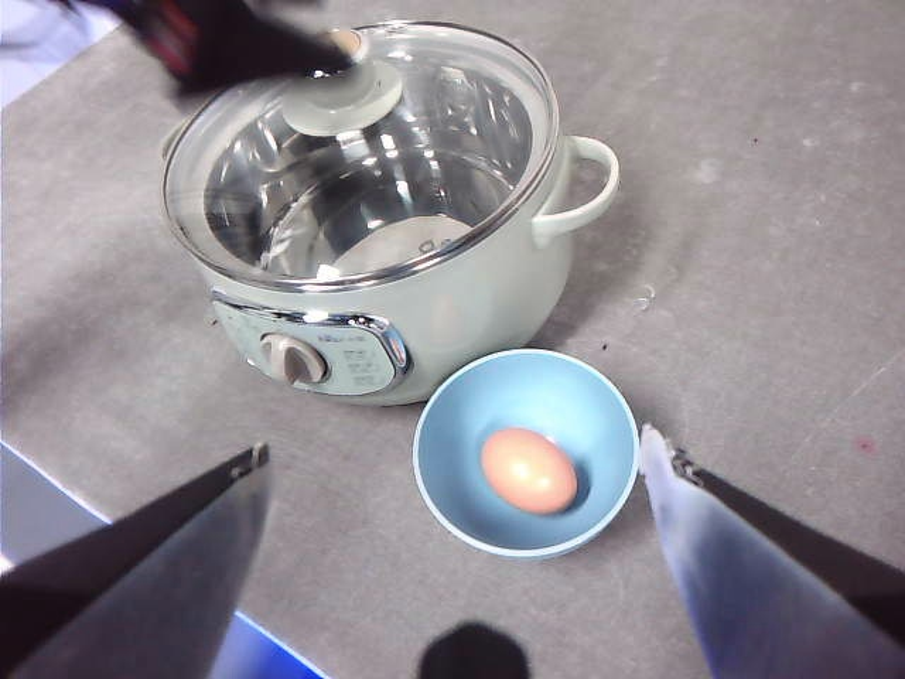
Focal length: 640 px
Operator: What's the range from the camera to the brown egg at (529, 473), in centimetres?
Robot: 34.8 centimetres
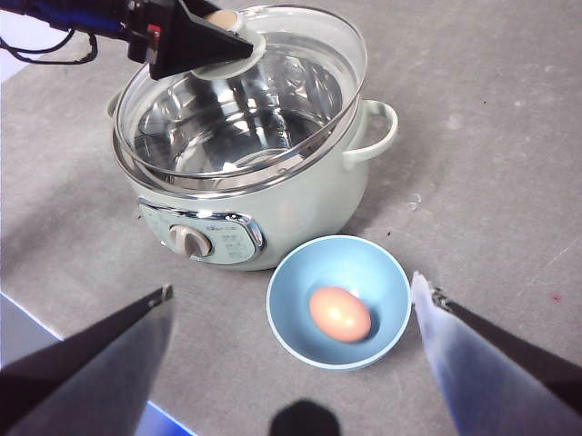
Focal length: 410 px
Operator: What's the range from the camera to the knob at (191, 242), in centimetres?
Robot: 35.5 centimetres
